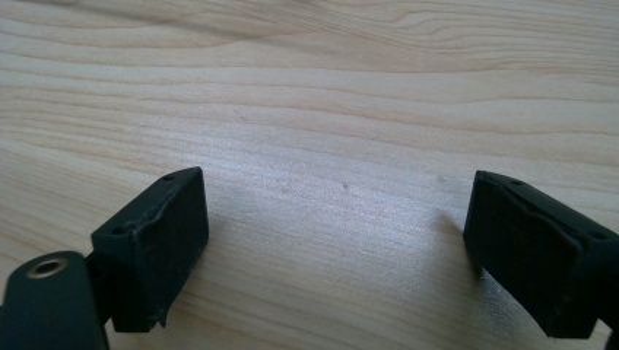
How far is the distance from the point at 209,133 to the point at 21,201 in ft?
0.216

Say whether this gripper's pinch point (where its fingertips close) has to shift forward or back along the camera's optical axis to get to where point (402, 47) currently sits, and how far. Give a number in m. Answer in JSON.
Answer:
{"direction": "forward", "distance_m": 0.026}

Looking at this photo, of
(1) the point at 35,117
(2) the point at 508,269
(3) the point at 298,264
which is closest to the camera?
(2) the point at 508,269

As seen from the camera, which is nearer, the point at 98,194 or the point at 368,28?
the point at 98,194

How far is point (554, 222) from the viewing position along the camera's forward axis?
0.063 meters

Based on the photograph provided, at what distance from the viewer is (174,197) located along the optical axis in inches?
2.89

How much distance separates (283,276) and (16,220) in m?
0.090

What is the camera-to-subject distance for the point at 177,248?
74 mm

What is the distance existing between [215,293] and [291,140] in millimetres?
57

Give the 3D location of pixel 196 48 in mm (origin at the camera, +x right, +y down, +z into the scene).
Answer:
(-49, -55, 138)

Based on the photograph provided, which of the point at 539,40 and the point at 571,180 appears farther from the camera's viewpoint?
the point at 539,40

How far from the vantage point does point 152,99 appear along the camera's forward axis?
12.5cm

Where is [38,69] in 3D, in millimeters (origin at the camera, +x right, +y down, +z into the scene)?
(-114, -44, 133)

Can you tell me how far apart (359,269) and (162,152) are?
0.080 metres

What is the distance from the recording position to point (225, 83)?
0.424 ft

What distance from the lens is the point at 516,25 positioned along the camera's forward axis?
0.145 metres

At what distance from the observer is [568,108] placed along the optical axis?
123 mm

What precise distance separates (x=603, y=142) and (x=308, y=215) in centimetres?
11.2

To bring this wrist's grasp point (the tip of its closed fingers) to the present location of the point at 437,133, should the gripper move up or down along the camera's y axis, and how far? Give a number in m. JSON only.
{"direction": "up", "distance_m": 0.022}

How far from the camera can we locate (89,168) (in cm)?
11.2

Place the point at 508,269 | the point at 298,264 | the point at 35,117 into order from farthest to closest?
the point at 35,117 → the point at 298,264 → the point at 508,269

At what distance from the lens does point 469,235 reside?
0.315 ft

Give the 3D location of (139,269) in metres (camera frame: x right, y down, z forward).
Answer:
(-0.033, 0.018, 0.061)

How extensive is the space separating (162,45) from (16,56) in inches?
2.44

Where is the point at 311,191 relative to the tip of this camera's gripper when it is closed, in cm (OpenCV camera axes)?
(-0.8, -0.1, -0.5)

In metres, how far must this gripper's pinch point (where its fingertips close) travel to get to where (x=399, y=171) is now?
0.024

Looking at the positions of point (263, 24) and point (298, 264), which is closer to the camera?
point (298, 264)
